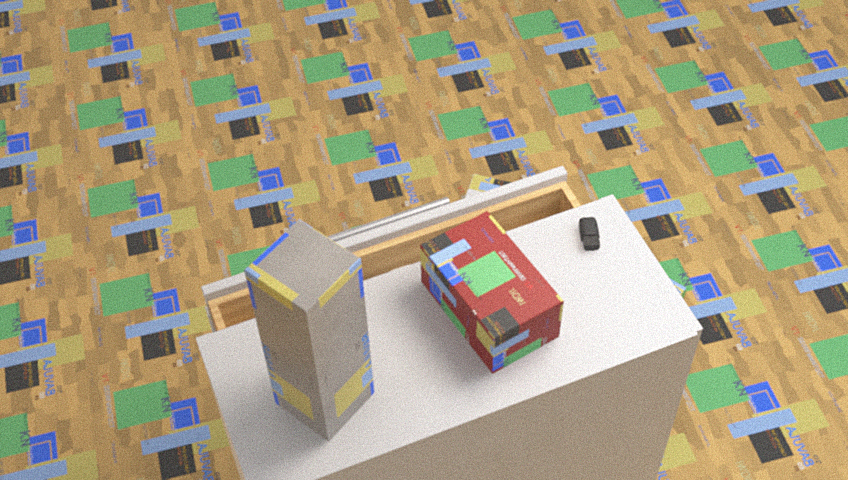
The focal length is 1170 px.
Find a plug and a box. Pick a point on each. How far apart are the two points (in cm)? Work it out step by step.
Plug: pixel (589, 233), depth ≈ 121.5 cm
Box: pixel (491, 291), depth ≈ 111.1 cm
Difference in the image plane ≈ 12.1 cm
Depth difference = 121.5 - 111.1 = 10.4 cm
Total distance = √(difference in the image plane² + depth difference²) = √(12.1² + 10.4²) = 16.0 cm
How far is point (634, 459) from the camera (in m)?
1.334
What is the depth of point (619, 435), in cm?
126.5
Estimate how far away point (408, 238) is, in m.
1.270
